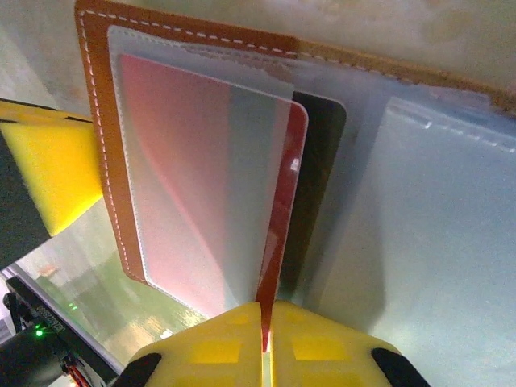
[request] Is the dark card at <322, 161> to the gripper's left or to its right?
[reply] Right.
[request] How far do I shift left or right to line up with the red credit card at <282, 218> (cm)?
[reply] 0.4cm right.
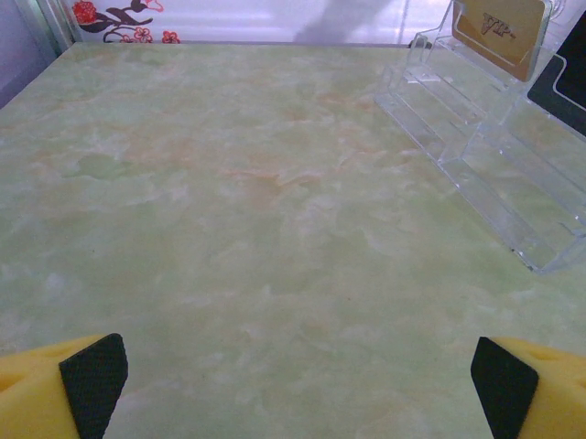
[request] Is the orange card at <513, 46> to the gripper's left or to its right?
[reply] Right.
